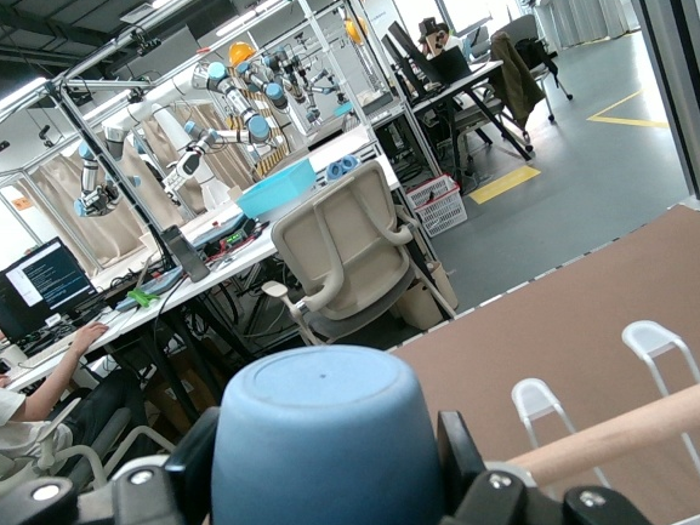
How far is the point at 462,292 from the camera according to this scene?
7.365ft

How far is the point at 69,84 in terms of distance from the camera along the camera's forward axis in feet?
7.660

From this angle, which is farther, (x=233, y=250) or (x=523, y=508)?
(x=233, y=250)

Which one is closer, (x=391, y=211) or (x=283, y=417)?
(x=283, y=417)

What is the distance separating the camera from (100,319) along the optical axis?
2.184 metres

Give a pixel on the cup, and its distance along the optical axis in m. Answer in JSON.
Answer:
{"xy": [325, 458], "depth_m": 0.102}

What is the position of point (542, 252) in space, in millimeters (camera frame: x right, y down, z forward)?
(907, -45, 2180)

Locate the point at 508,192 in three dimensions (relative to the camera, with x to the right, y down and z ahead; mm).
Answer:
(1041, -460, 3050)

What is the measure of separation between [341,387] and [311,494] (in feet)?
0.085

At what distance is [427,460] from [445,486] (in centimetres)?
1.9

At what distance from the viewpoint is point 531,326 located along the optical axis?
0.526 meters

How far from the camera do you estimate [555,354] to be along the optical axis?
1.540ft

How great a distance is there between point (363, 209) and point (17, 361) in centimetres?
186.5

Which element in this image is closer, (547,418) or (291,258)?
(547,418)

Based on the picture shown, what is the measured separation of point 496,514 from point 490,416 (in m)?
0.375

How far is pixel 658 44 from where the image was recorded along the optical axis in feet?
1.653

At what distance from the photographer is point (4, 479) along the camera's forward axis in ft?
5.019

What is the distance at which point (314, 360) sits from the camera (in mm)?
134
